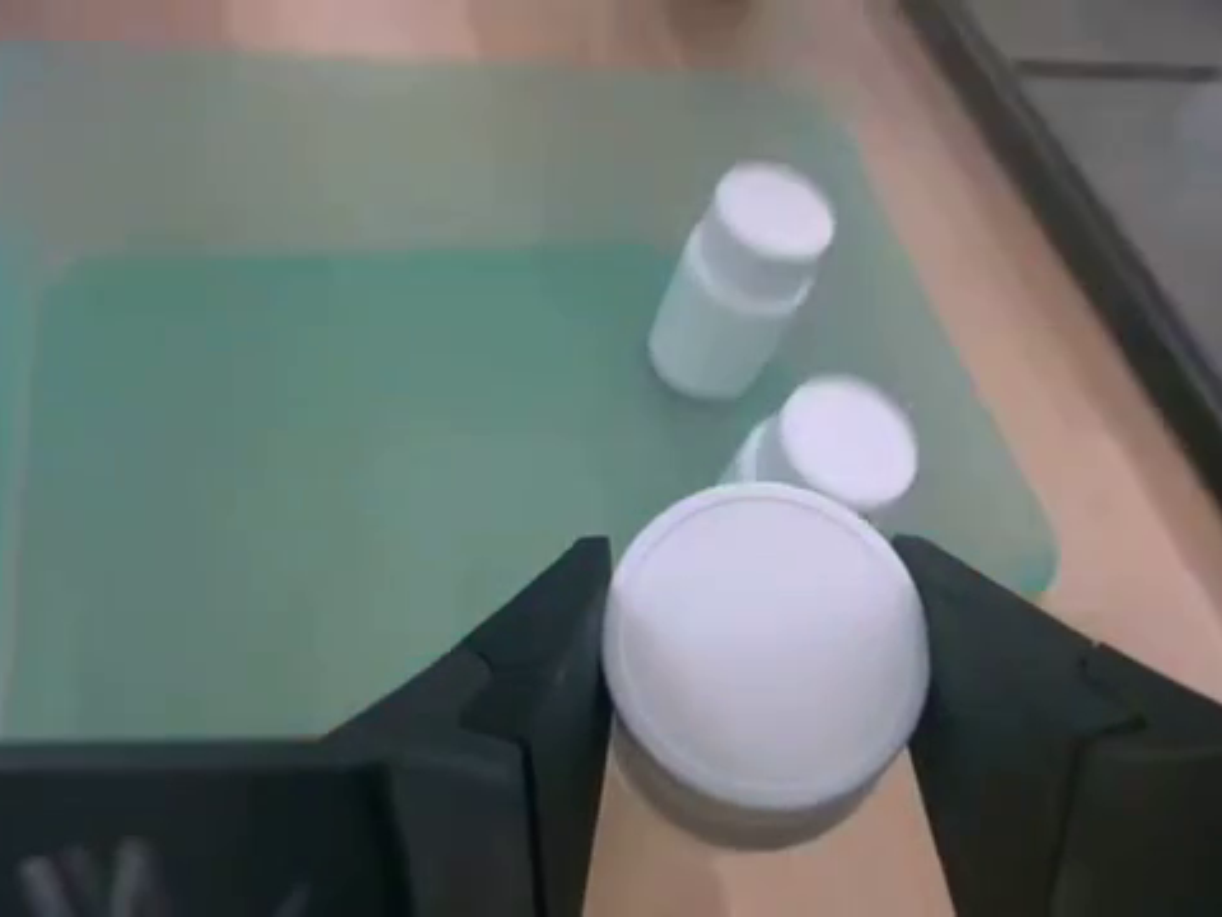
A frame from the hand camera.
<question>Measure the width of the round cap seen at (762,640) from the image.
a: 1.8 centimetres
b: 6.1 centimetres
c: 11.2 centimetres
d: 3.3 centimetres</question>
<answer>d</answer>
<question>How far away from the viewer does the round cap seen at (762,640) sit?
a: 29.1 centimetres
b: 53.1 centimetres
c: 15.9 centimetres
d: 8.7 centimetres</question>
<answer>d</answer>
